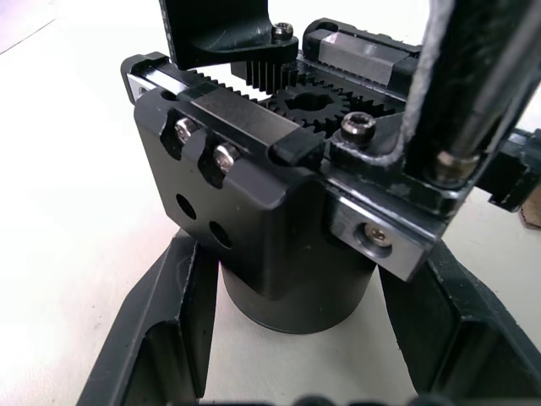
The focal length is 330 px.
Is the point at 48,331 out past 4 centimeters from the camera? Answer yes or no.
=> Yes.
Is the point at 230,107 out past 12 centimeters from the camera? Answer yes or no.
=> No.
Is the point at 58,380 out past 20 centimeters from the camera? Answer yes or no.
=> No.
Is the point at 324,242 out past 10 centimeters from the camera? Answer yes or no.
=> No.
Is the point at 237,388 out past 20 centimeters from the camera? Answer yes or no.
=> No.
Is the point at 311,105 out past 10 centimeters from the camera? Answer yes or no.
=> No.
